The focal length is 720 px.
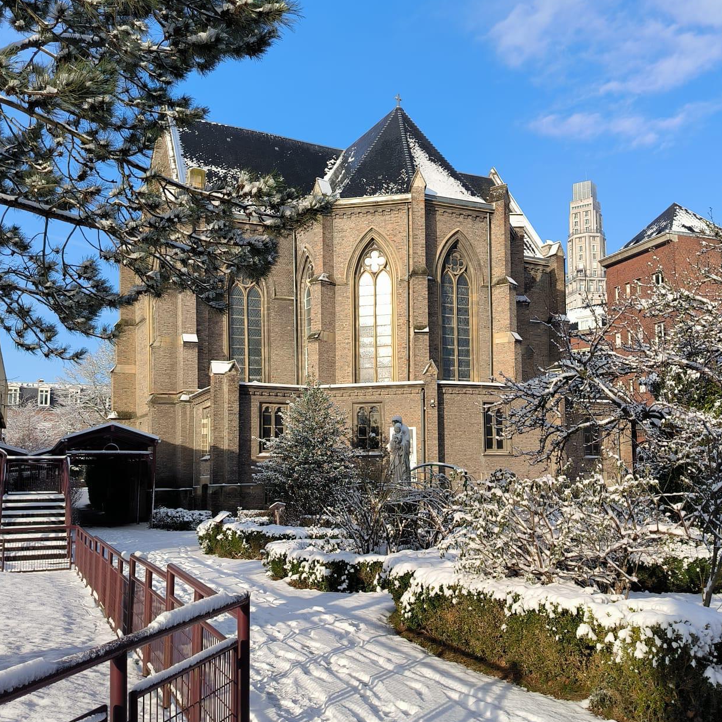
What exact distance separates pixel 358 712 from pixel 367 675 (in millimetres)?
1062

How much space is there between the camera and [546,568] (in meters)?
7.75

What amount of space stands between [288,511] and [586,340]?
42.0 feet

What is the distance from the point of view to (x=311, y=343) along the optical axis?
32423 mm

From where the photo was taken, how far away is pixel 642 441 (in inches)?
607

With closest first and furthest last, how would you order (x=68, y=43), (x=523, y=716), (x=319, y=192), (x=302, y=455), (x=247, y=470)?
(x=523, y=716), (x=68, y=43), (x=319, y=192), (x=302, y=455), (x=247, y=470)

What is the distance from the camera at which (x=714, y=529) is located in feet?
28.9

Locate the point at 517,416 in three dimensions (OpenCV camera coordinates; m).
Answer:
(3.27, 1.16, 14.92)

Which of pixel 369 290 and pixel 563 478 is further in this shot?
pixel 369 290

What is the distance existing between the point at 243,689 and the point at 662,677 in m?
3.41

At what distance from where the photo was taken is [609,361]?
551 inches

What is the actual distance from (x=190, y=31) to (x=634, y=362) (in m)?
10.3

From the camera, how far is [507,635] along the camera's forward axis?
7095mm

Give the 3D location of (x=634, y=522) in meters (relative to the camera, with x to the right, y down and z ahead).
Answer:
(3.03, 1.78, 7.83)

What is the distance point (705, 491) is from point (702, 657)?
4.31 m

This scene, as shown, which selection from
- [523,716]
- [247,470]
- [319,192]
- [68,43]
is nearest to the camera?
[523,716]

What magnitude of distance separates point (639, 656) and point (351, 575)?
22.7ft

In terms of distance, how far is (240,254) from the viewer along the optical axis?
7657 mm

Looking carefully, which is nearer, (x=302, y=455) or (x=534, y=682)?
(x=534, y=682)

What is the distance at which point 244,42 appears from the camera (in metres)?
6.47

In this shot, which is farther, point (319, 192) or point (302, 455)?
point (302, 455)

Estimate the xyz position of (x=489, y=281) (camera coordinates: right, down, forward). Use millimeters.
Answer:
(5998, -3715, 33661)

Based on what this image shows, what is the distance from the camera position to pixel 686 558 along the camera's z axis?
11.0 meters
